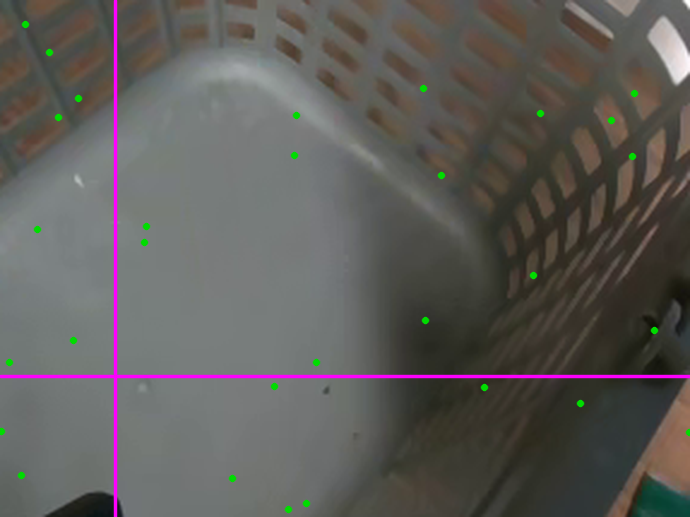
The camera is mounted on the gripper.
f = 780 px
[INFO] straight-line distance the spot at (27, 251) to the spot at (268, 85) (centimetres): 16
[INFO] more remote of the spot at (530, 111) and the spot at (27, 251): spot at (27, 251)
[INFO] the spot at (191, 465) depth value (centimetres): 40
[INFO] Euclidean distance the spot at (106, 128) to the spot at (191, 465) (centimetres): 19
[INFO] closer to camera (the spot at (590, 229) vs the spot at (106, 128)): spot at (590, 229)
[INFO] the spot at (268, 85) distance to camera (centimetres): 48
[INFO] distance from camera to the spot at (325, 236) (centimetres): 46
